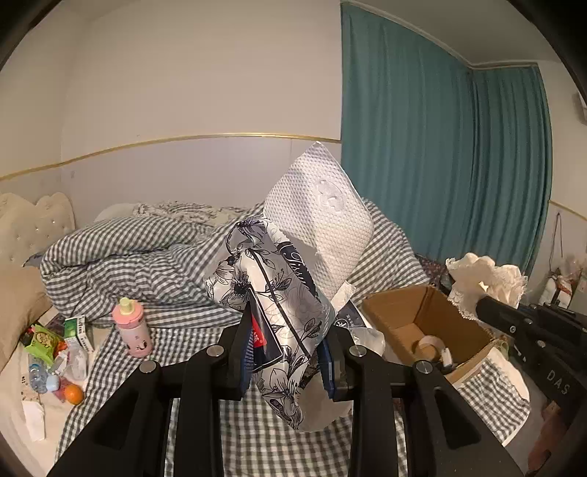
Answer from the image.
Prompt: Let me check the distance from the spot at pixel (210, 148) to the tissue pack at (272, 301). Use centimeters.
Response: Taking depth into account, the spot at pixel (210, 148) and the tissue pack at (272, 301) are 132.3 cm apart.

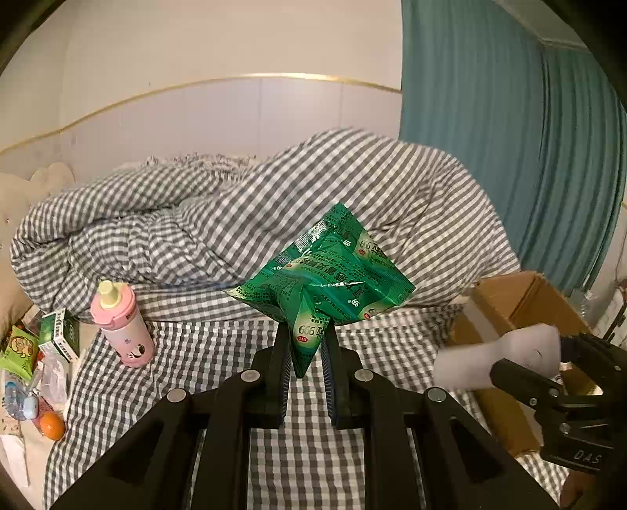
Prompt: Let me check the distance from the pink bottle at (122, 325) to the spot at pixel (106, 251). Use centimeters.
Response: Taking depth into account, the pink bottle at (122, 325) and the spot at pixel (106, 251) are 17.2 cm apart.

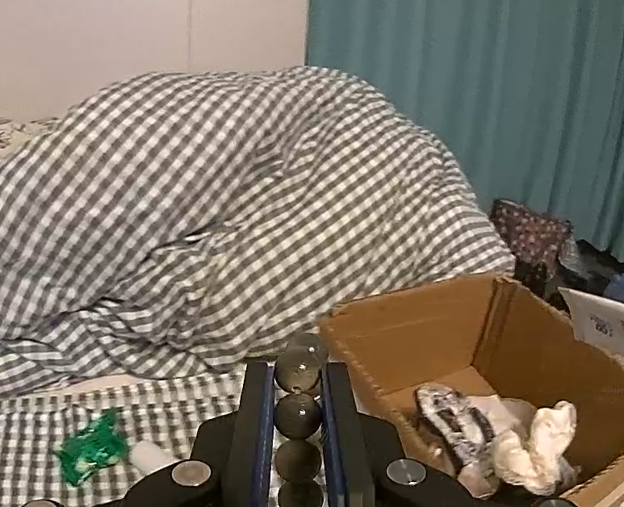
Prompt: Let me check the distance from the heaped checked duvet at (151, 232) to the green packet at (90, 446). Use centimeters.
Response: Taking depth into account, the heaped checked duvet at (151, 232) and the green packet at (90, 446) are 23.3 cm apart.

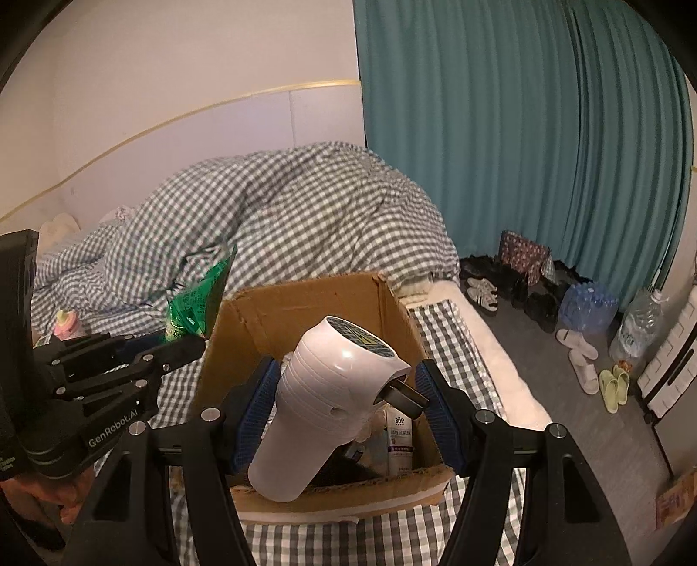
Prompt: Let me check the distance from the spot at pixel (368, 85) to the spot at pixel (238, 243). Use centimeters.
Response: Taking depth into account, the spot at pixel (368, 85) and the spot at pixel (238, 243) are 106.9 cm apart.

